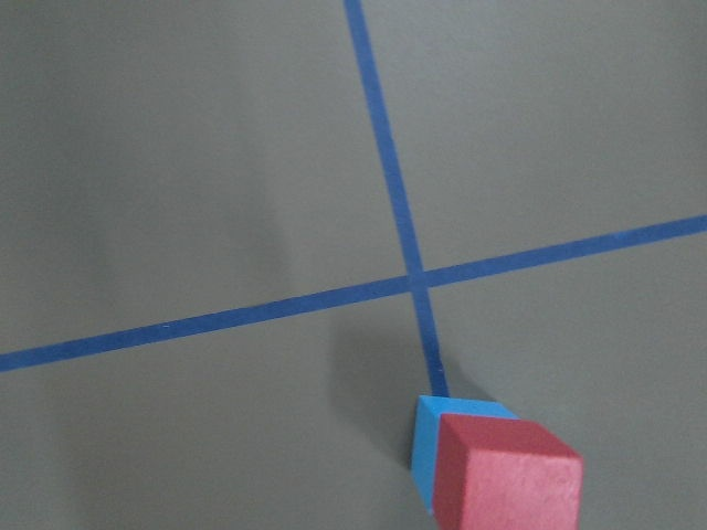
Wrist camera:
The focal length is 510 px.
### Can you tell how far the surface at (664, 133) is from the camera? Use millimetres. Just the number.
309

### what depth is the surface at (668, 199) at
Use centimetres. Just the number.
31.0

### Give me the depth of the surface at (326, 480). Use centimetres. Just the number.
30.5

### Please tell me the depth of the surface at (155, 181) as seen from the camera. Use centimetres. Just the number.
29.4

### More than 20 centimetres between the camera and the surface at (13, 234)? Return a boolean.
True

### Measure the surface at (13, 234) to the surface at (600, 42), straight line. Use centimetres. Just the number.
36.0

